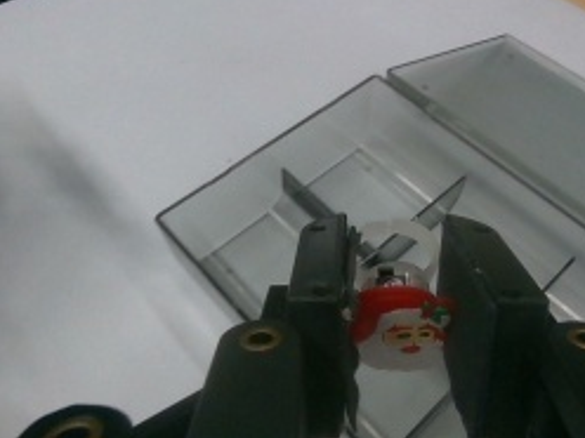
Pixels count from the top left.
(1) how far away is the point at (411, 425) from the camera in this shot
Solution: I'd estimate 19.2 cm.
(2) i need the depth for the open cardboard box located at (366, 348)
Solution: There isn't an open cardboard box in this view.
